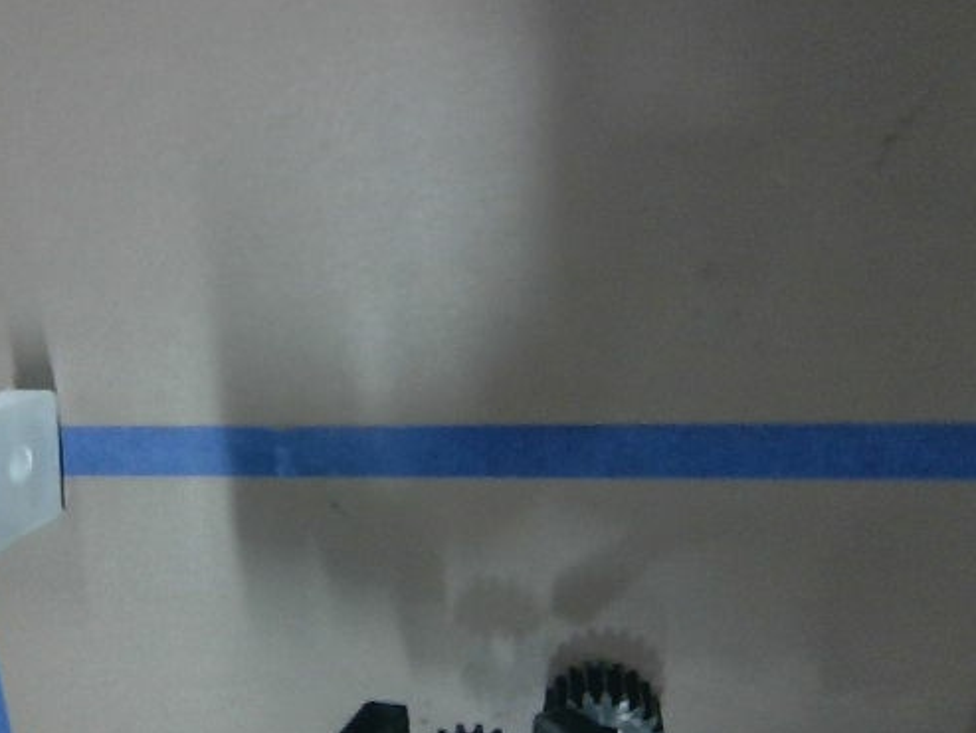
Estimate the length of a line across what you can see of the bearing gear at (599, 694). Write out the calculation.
Actual size: about 2.0 cm
Edge pixels: (560, 675), (663, 726)
Apparent size = sqrt((663 - 560)^2 + (726 - 675)^2) = 115 px
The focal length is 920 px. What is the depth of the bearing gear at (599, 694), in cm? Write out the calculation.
Distance from the camera = focal length * actual size / apparent size = 920 * 2.0 / 115 = 16.0 cm
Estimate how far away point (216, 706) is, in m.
0.187
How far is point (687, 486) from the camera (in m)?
0.159
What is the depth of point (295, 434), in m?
0.167
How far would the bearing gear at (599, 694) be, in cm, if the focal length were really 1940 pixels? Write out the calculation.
Distance from the camera = focal length * actual size / apparent size = 1940 * 2.0 / 115 = 33.7 cm
